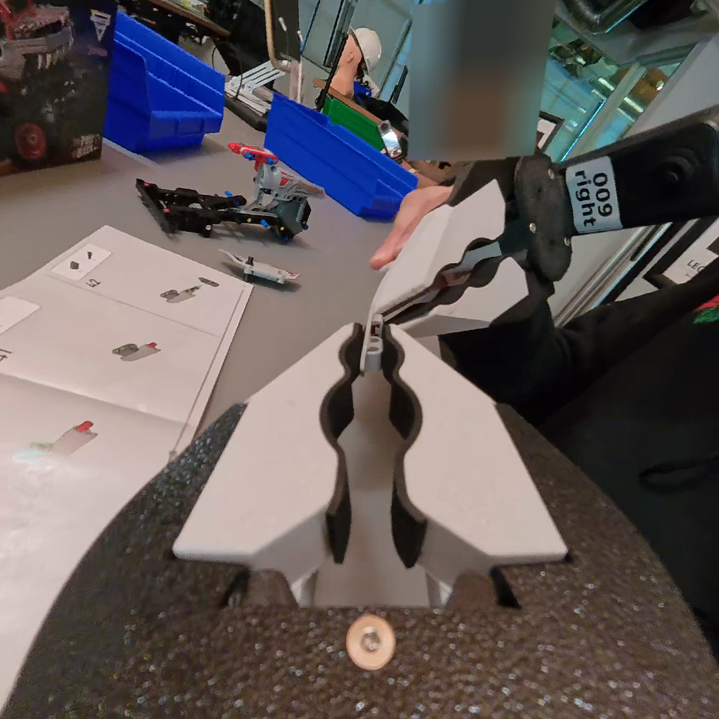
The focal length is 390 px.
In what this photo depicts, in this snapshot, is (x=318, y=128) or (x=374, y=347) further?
(x=318, y=128)

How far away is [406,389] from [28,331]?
0.23 m

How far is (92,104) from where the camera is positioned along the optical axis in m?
0.39

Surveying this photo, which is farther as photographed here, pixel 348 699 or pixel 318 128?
pixel 318 128

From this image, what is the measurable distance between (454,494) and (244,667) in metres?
0.04

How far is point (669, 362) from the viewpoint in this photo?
0.28 metres

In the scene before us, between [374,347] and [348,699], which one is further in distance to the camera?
[374,347]

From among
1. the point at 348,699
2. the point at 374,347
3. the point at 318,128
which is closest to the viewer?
the point at 348,699

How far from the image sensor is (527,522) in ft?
0.22

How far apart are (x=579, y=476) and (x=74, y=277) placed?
0.32 metres

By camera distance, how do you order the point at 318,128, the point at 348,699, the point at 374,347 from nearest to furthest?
the point at 348,699 < the point at 374,347 < the point at 318,128

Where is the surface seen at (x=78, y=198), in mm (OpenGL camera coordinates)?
(-244, 139, -361)

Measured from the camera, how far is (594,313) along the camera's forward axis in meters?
0.41

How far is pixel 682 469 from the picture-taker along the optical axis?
0.739 ft

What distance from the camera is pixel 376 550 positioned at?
0.22 metres

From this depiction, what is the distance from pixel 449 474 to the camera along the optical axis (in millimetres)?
77

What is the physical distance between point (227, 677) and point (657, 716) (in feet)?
0.16

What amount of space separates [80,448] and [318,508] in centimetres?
15.2

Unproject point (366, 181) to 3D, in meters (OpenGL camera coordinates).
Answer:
(0.018, 0.336, -0.763)

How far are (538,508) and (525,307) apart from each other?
0.543 feet

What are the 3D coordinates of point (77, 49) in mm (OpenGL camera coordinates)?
(-233, 257, -348)

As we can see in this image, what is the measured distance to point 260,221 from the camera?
45.2 centimetres

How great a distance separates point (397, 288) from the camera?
165 mm
